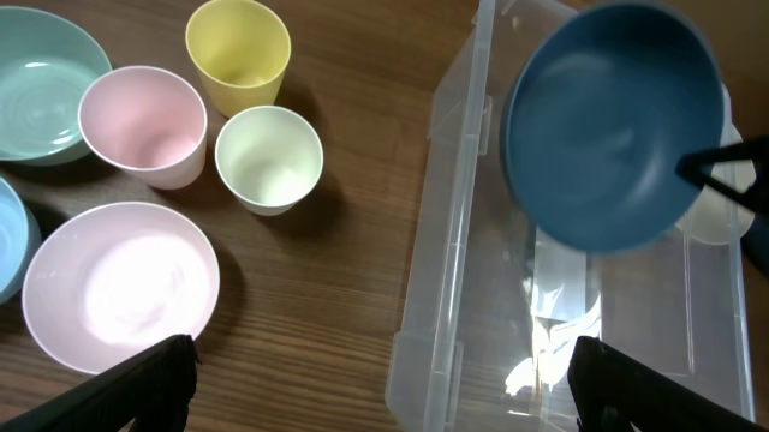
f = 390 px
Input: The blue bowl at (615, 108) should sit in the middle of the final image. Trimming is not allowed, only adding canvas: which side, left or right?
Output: right
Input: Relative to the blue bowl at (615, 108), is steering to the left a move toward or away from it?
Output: away from
